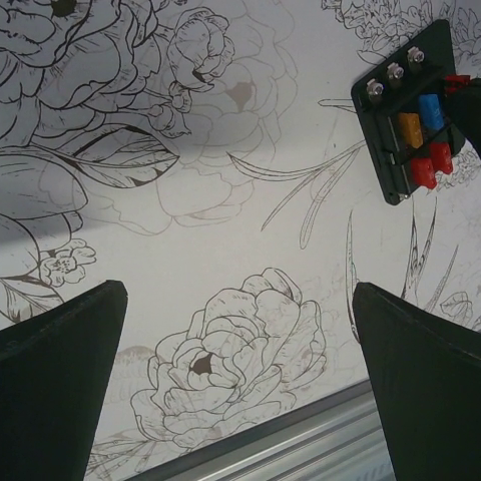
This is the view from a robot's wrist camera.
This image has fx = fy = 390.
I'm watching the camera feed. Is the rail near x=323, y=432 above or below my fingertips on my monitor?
below
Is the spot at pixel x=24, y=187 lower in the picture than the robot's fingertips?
no
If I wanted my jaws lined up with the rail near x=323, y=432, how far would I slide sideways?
7 centimeters to the right
